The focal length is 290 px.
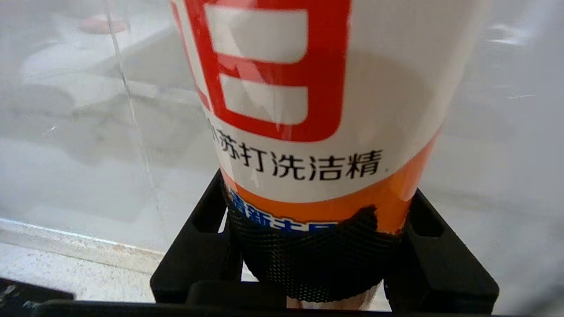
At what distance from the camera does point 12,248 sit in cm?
47.0

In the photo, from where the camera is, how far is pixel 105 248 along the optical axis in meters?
0.471

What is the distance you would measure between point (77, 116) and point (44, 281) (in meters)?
0.299

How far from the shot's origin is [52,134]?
1.090ft

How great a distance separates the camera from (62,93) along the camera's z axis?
0.296 meters

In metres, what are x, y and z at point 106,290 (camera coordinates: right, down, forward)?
(-0.274, 0.199, 0.438)

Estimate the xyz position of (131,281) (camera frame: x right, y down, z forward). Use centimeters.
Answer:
(-24.4, 19.1, 45.6)

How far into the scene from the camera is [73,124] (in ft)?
1.050

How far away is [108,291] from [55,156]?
0.736 feet

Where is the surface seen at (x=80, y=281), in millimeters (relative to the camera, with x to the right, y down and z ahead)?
(-318, 187, 444)

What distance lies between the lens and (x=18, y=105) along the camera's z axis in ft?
1.019

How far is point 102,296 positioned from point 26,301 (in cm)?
9.7

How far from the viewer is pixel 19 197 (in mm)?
411

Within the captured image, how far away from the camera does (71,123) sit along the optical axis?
31.9 cm

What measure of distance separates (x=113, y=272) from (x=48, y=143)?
23.5 centimetres

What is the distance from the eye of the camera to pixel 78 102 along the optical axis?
0.989ft

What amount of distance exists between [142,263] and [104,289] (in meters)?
0.061
